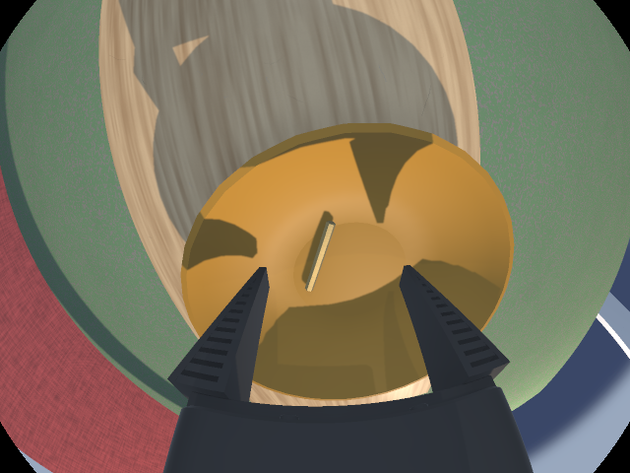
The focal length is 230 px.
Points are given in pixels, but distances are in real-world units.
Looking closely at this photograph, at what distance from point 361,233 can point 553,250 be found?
223 mm

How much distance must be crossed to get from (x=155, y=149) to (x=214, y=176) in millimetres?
44

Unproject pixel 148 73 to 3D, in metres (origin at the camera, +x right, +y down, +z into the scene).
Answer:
(-0.098, -0.096, 0.083)

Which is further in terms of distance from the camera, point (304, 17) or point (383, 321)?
point (383, 321)

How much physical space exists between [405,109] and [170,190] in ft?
0.461

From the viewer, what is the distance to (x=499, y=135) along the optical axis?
102 mm

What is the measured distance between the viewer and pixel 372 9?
74mm

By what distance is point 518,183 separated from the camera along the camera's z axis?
0.115m

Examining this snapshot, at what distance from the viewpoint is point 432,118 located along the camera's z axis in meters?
0.101

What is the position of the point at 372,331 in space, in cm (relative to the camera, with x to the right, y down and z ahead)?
(4.3, 7.1, 15.5)

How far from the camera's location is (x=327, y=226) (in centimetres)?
11.9

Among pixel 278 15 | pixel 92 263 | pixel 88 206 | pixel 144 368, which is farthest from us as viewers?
pixel 144 368

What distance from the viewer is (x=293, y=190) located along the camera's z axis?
10.0 centimetres

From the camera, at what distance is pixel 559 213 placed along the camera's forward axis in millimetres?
124

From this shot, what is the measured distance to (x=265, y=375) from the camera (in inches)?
5.11

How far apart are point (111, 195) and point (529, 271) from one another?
1.189 feet

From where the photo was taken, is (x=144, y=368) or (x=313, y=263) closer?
(x=313, y=263)
